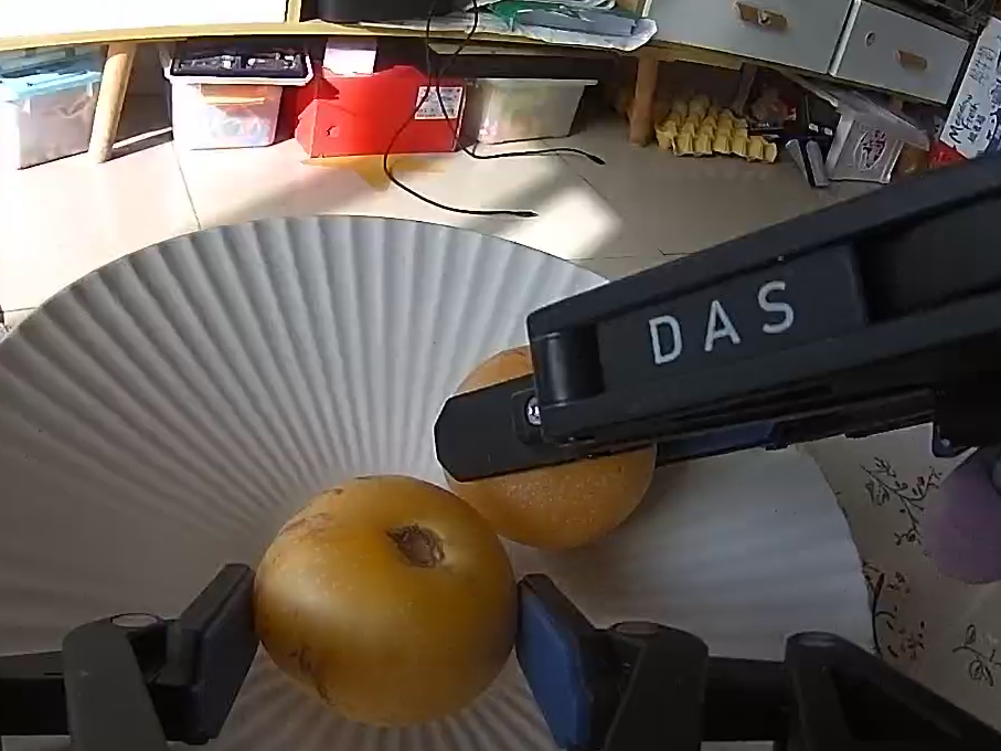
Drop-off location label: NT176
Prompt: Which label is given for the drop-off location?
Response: The drop-off location label is NT176.

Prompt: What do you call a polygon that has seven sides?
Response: A polygon with seven sides is called a heptagon.

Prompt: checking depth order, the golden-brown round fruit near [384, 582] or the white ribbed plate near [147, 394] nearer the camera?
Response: the golden-brown round fruit

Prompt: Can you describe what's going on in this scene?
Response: Gripper jaws are closed around a round, golden-brown fruit over a pale ribbed dish, while another black gripper arm reaches in from the right toward a second fruit. Behind them, sunlight falls on a tiled floor where boxes and bins are stored under wooden furniture.

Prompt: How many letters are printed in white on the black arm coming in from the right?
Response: There are three letters printed on it.

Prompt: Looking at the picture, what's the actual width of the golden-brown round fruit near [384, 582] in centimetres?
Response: Just about 4 centimetres.

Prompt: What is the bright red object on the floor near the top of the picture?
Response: A red box

